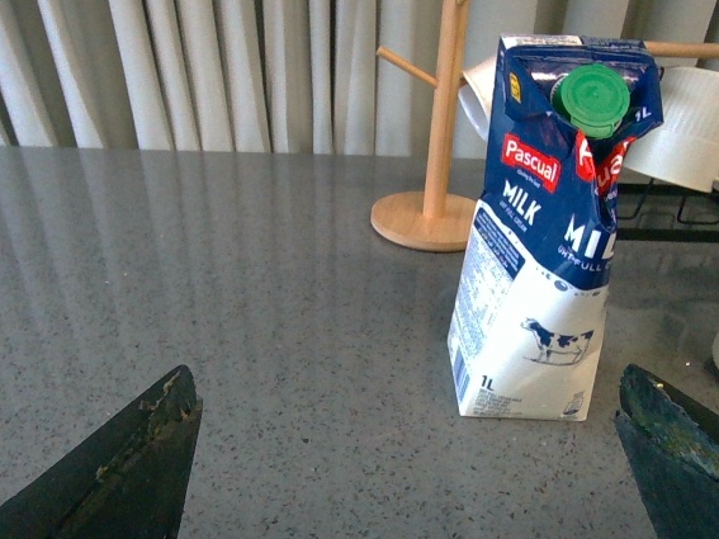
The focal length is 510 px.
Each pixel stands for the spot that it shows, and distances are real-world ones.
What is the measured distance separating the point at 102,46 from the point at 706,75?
0.702 metres

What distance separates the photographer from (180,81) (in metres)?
0.675

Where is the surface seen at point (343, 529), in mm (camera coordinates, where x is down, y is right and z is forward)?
(119, -8, 232)

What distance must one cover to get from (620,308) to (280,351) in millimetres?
273

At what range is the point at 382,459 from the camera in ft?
0.877

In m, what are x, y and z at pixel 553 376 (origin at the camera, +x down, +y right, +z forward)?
(0.055, 0.101, 0.264)

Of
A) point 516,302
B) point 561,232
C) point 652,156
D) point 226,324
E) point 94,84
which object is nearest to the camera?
point 561,232

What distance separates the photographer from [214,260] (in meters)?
0.455

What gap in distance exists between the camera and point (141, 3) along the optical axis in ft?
2.069

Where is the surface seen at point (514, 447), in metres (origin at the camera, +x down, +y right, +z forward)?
(0.098, 0.085, 0.278)

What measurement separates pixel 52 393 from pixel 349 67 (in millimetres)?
524

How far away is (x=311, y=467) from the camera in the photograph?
0.858ft

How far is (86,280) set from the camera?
416 millimetres

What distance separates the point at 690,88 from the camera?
0.438 meters

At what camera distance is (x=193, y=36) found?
0.641m

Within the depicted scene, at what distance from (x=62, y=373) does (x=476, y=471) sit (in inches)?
10.13

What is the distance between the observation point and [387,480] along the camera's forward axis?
25.6 centimetres

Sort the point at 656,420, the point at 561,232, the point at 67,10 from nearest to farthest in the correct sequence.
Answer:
the point at 656,420 < the point at 561,232 < the point at 67,10

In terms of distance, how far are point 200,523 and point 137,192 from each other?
0.462 m

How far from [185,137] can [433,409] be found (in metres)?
0.578

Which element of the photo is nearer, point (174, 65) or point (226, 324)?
point (226, 324)

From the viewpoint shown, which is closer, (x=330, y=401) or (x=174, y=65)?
(x=330, y=401)

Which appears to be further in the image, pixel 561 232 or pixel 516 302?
pixel 516 302
